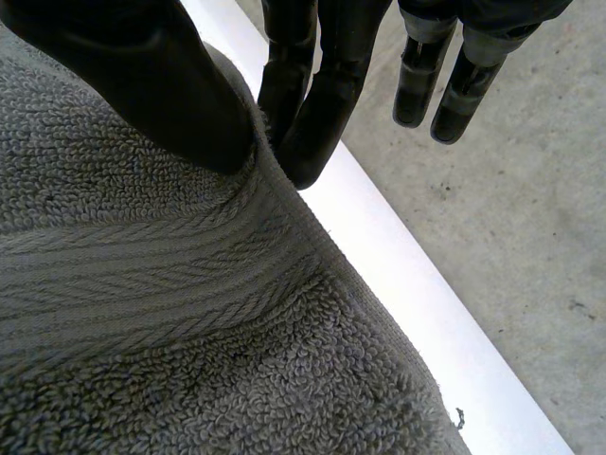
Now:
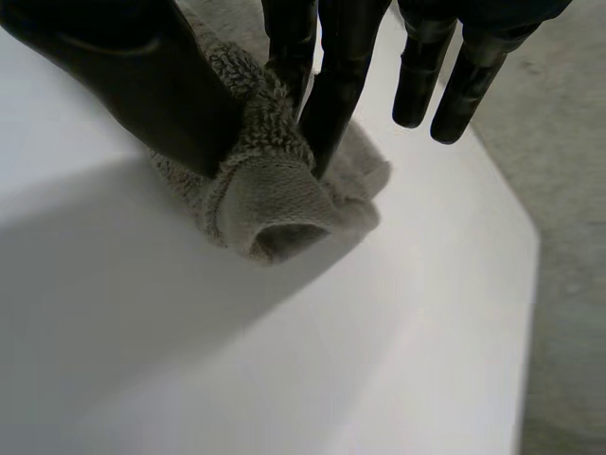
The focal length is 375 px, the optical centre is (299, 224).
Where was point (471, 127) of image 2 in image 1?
[514, 372]
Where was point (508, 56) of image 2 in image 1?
[553, 293]
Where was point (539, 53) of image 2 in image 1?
[593, 295]
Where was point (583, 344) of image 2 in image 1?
out of view
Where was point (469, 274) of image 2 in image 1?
out of view
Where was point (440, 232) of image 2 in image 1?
out of view
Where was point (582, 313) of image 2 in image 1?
out of view
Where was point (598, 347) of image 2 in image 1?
out of view
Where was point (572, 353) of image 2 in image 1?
out of view
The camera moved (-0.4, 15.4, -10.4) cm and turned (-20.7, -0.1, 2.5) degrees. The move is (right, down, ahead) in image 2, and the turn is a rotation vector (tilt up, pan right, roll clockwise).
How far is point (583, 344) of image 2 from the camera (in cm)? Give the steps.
Match in image 1: out of view, so can't triangulate
Estimated depth ≈ 61.5 cm
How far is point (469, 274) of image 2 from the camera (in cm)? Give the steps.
Match in image 1: out of view, so can't triangulate
Estimated depth ≈ 38.2 cm
